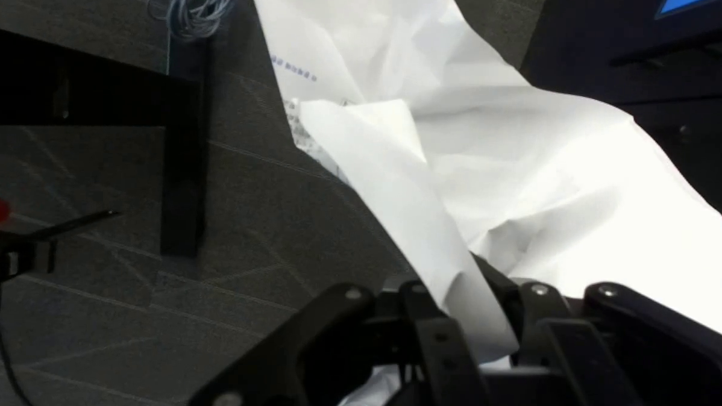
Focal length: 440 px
| the spot at pixel column 599, row 58/the spot at pixel column 100, row 205 farther from lens | the spot at pixel column 100, row 205 |
| nearer to lens (the spot at pixel column 529, row 402 / the spot at pixel column 179, row 322) | the spot at pixel column 529, row 402 |
| 3D dist the spot at pixel column 678, row 165 to the spot at pixel column 100, row 205 | 0.967 m |
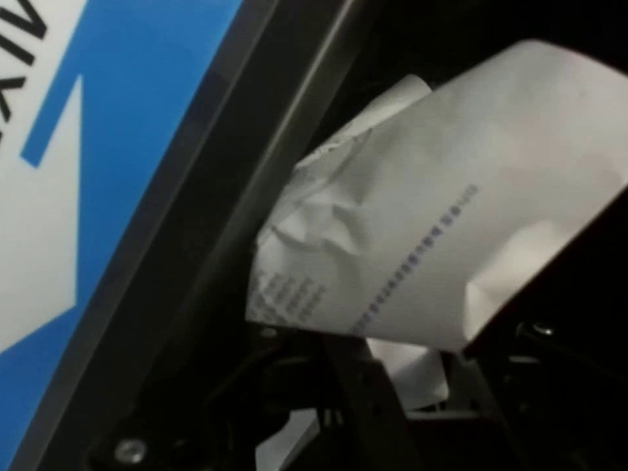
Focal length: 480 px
| 3D dist the spot at pixel column 144, row 216 to the spot at pixel column 16, row 342 | 0.053 m |
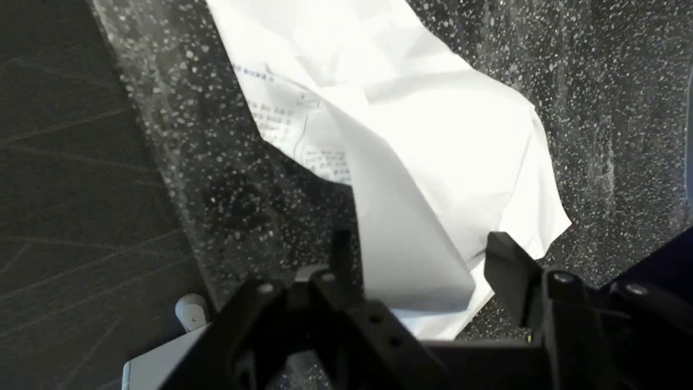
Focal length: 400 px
| 3D dist the spot at pixel column 416, row 30 to the spot at pixel column 154, row 41 | 0.112 m |
